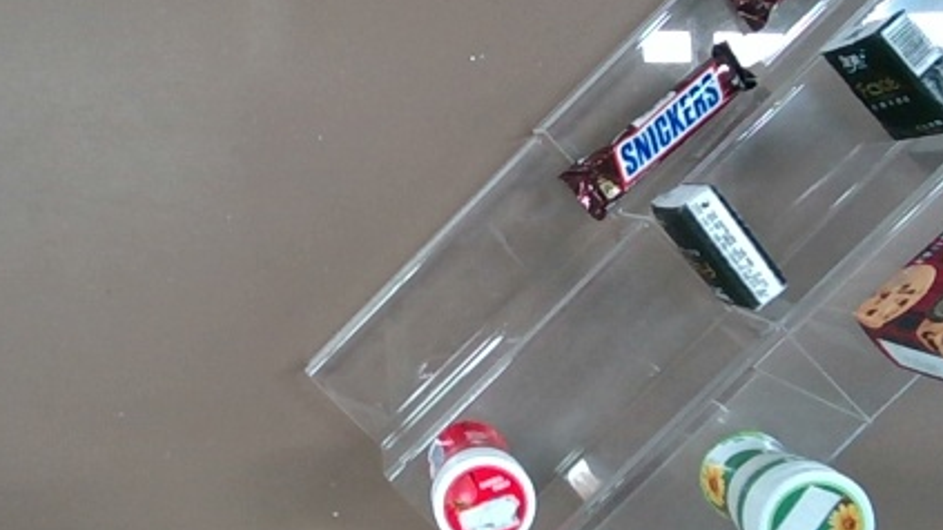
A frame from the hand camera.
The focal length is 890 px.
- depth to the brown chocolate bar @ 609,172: 21.0in.
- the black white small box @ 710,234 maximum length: 3.0in.
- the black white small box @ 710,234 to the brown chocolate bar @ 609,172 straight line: 3.6in.
